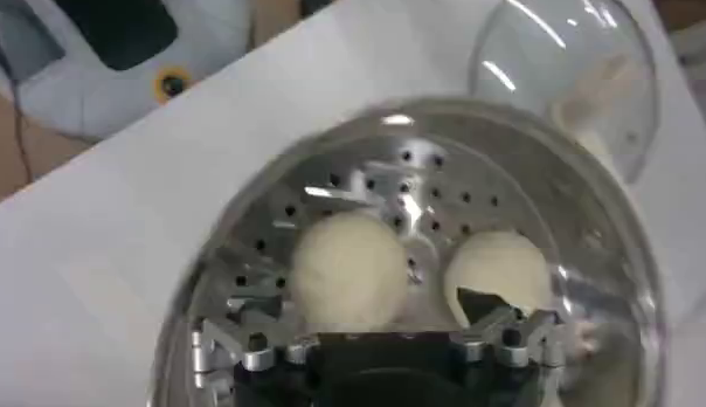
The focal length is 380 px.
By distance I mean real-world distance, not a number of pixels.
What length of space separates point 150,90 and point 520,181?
2.638 ft

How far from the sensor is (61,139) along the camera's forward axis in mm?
934

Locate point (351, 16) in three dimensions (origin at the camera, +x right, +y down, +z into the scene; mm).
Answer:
(-2, -202, 414)

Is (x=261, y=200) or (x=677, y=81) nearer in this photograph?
(x=261, y=200)

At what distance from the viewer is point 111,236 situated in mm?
346

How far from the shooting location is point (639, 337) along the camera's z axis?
0.241 metres

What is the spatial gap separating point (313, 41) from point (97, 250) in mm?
292

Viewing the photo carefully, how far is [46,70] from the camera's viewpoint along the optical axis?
2.506ft

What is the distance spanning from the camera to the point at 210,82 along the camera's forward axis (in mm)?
373

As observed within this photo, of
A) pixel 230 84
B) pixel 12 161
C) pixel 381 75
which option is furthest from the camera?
pixel 12 161

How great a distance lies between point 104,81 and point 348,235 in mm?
817

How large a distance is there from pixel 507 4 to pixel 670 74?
0.909 feet

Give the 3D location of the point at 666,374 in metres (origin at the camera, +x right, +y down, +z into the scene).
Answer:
(0.195, 0.106, 0.233)

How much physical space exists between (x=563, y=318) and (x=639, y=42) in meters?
0.448

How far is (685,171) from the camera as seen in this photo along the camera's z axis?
0.542m

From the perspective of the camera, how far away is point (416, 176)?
0.268 m

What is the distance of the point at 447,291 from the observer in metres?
0.266

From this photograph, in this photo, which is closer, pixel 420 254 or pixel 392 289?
pixel 392 289

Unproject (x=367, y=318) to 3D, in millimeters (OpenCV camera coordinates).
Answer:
(8, 64, 211)

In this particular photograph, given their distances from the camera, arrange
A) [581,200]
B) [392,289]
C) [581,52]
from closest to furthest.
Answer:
[392,289] → [581,200] → [581,52]

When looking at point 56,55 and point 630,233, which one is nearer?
point 630,233

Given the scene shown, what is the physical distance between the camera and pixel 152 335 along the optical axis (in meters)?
0.354

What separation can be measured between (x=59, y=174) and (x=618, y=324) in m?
0.460
